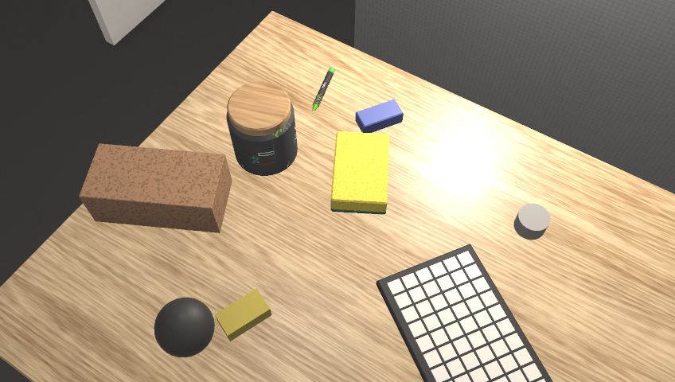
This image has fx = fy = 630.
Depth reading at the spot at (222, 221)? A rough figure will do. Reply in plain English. Around 816 mm.
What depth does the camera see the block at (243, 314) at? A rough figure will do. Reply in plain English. I'd estimate 729 mm.
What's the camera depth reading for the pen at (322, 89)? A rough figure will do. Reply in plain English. That's 925 mm.
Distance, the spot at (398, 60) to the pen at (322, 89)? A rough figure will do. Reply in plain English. About 515 mm apart.
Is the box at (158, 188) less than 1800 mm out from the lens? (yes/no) Yes.
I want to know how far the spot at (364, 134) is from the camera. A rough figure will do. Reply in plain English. About 855 mm.
